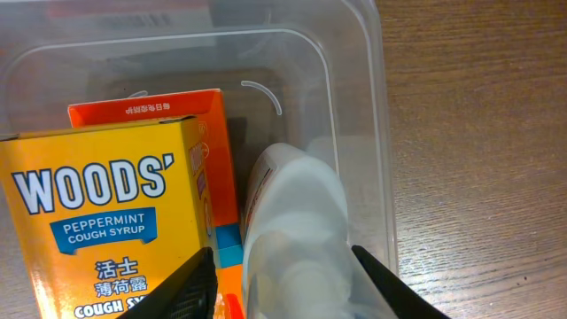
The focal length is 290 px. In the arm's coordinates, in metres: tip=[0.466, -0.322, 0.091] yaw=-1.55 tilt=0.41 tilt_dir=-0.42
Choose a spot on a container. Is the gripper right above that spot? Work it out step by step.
Container: at (288, 52)
Going straight down, the gripper lands at: (256, 197)
Error right in the picture ≈ 0.020 m
Error up in the picture ≈ 0.094 m
Picture right, in the arm's axes = (cos(yaw), sin(yaw)) = (cos(-1.55), sin(-1.55)) = (0.021, -1.000)
Picture up, in the arm's axes = (-sin(yaw), cos(yaw)) = (1.000, 0.021)
Move = error right · picture right + error up · picture up = 0.020 · (0.021, -1.000) + 0.094 · (1.000, 0.021) = (0.094, -0.018) m
New position = tip + move = (0.466, -0.322) + (0.094, -0.018) = (0.560, -0.340) m
Length of the move = √(0.094² + (-0.018)²) = 0.096 m
Lined up (within 0.02 m)? 0.096 ≥ 0.02, so no
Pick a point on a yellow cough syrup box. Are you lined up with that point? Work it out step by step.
Yellow cough syrup box: at (104, 182)
Going straight down, the gripper lands at: (256, 197)
Error right in the picture ≈ -0.055 m
Error up in the picture ≈ 0.026 m
Picture right, in the arm's axes = (cos(yaw), sin(yaw)) = (cos(-1.55), sin(-1.55)) = (0.021, -1.000)
Picture up, in the arm's axes = (-sin(yaw), cos(yaw)) = (1.000, 0.021)
Move = error right · picture right + error up · picture up = -0.055 · (0.021, -1.000) + 0.026 · (1.000, 0.021) = (0.025, 0.056) m
New position = tip + move = (0.466, -0.322) + (0.025, 0.056) = (0.491, -0.266) m
Length of the move = √(0.025² + 0.056²) = 0.061 m
Lined up (within 0.02 m)? 0.061 ≥ 0.02, so no
